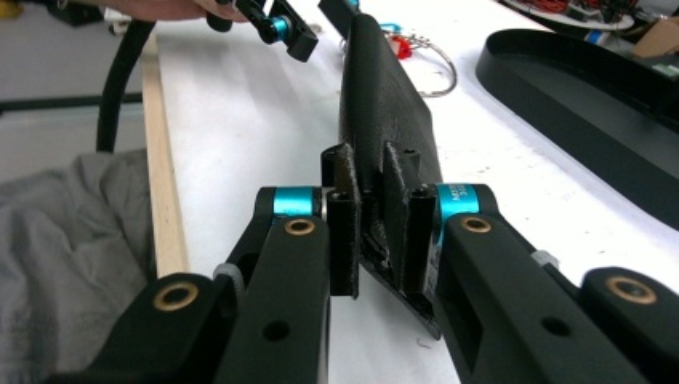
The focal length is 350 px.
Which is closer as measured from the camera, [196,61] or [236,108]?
[236,108]

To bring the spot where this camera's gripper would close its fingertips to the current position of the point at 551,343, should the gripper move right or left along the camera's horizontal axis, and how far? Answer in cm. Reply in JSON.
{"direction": "right", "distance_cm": 2.0}

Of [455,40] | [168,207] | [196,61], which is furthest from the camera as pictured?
[455,40]

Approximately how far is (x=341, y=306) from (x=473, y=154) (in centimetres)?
16.2

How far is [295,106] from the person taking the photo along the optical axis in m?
0.283

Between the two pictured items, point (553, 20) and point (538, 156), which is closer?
point (538, 156)

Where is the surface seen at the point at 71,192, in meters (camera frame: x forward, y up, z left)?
(0.292, -0.001, 0.227)

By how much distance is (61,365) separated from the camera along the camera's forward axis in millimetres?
210

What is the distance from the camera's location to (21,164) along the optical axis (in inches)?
46.07

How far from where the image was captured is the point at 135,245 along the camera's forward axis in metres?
0.289

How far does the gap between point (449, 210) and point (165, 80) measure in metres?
0.284

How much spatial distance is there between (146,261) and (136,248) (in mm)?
15

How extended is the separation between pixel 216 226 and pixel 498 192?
18.1cm

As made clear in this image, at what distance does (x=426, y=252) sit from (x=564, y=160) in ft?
0.786

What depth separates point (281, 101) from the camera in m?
0.285

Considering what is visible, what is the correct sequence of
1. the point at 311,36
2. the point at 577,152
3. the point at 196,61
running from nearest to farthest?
the point at 311,36 < the point at 577,152 < the point at 196,61

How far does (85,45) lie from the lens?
1700 mm

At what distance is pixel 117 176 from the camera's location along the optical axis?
0.315 m

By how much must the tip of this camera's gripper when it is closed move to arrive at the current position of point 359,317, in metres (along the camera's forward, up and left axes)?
(0.050, -0.052, -0.001)

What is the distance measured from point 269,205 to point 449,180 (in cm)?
17.6

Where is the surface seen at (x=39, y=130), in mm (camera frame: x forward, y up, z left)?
(1292, 229, 1122)

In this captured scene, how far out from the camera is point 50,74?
1.491 m

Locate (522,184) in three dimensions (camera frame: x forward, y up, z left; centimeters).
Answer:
(24.4, 0.5, -12.9)

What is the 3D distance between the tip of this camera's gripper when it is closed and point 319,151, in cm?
13.9

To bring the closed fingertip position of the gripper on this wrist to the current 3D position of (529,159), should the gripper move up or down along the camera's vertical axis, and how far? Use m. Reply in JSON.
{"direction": "up", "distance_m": 0.031}

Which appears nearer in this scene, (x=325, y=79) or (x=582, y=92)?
(x=325, y=79)

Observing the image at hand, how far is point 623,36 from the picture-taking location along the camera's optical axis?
2470 mm
